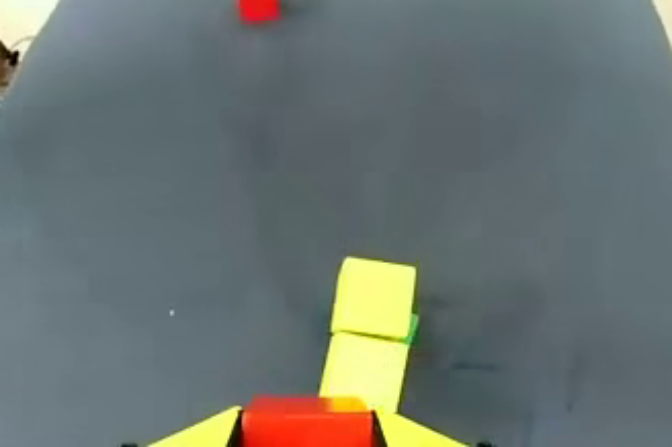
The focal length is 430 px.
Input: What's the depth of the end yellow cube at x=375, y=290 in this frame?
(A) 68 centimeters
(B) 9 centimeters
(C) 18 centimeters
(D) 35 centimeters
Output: (C)
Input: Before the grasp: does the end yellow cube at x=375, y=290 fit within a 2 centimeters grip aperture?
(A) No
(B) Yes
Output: (A)
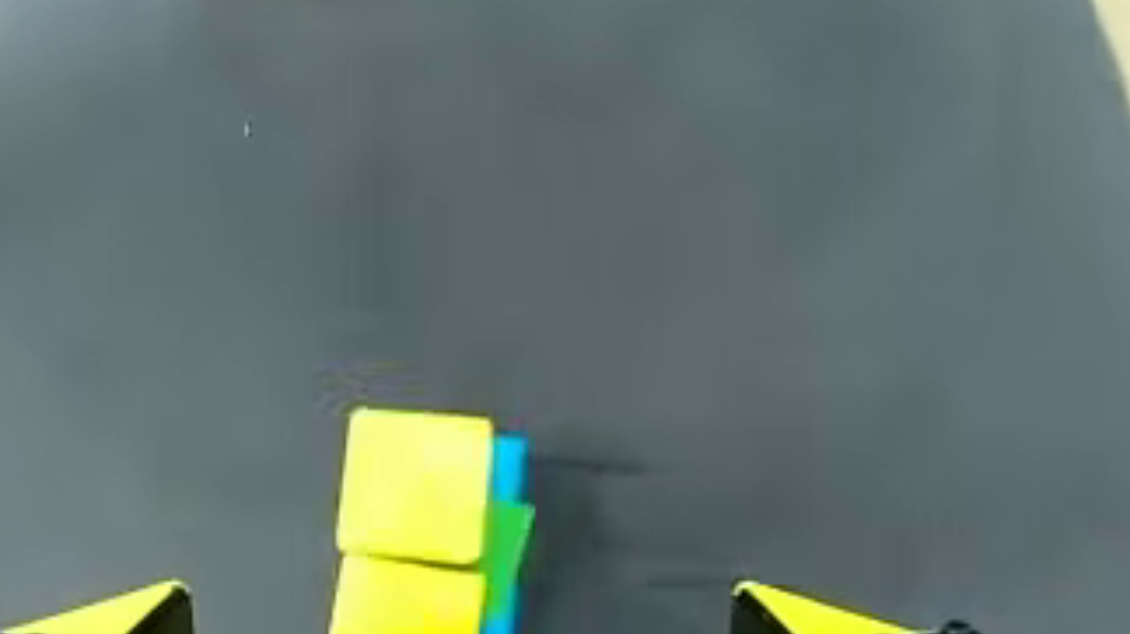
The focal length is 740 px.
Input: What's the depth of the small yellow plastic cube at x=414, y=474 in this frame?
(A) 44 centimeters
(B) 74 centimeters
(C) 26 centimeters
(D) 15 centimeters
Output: (D)
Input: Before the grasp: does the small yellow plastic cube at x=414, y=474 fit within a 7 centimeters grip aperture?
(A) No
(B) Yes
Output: (B)
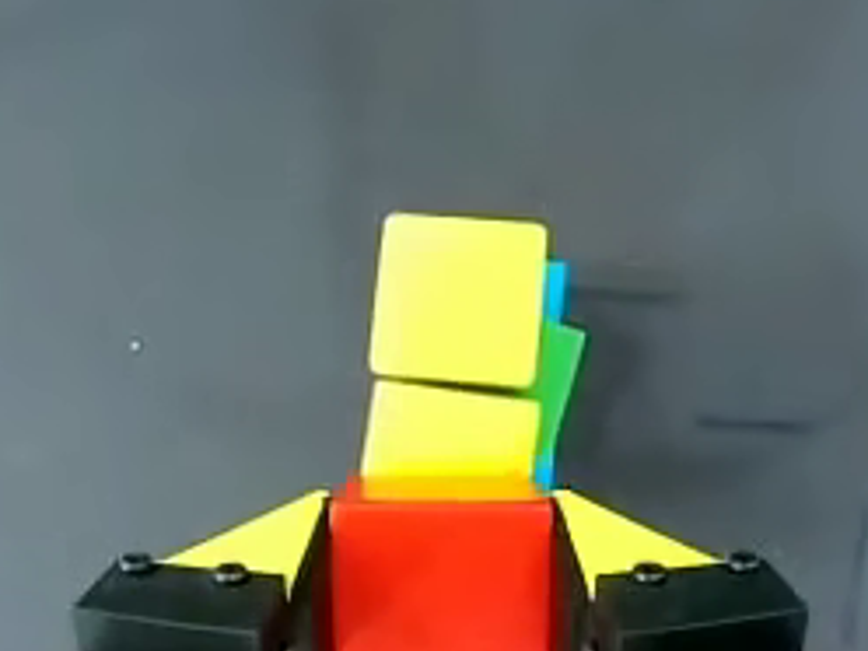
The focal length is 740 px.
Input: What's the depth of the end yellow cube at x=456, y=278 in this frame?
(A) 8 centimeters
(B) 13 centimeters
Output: (B)
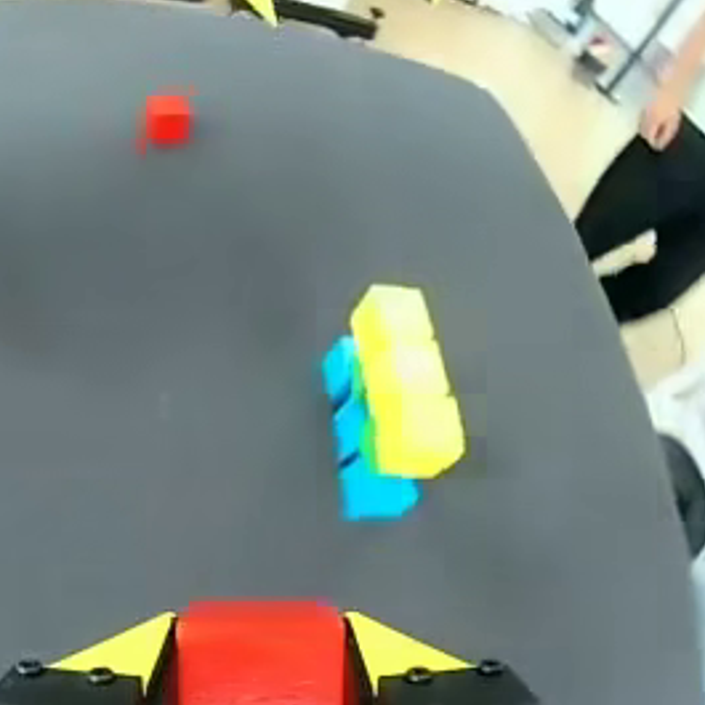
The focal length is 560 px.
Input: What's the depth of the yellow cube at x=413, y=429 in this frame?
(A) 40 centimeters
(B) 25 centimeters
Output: (B)
